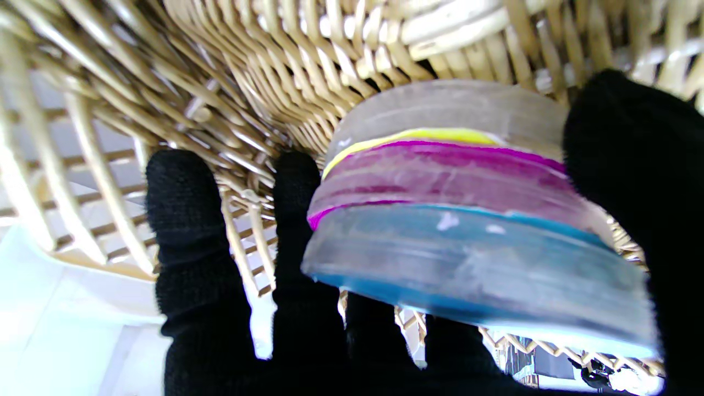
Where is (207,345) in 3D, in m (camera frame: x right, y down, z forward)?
(-0.041, 0.040, 0.081)

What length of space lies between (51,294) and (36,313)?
1.7 centimetres

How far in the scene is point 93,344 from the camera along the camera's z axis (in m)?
0.28

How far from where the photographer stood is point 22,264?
0.25 metres

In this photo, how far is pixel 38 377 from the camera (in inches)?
9.76

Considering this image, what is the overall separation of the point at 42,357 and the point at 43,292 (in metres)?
0.05

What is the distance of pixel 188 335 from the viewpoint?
81 mm

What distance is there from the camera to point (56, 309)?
266mm

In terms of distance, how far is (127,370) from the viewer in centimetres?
29.9

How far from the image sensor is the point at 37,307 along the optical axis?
25.6 cm

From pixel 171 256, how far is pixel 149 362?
1.079 ft

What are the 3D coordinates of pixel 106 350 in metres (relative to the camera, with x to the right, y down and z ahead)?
(-0.245, 0.151, 0.288)

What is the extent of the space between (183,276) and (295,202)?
1.56 inches

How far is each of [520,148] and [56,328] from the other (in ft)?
1.27

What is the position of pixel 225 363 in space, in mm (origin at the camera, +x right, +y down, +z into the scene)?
(-36, 45, 80)

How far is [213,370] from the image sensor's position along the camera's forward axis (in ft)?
0.26

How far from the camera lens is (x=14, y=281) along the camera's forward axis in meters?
0.25
